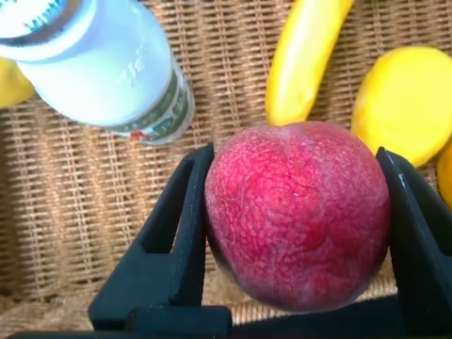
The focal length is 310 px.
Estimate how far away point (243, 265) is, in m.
0.092
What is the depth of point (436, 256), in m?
0.081
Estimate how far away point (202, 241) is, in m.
0.100
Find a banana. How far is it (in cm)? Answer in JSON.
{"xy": [306, 57], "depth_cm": 18.9}
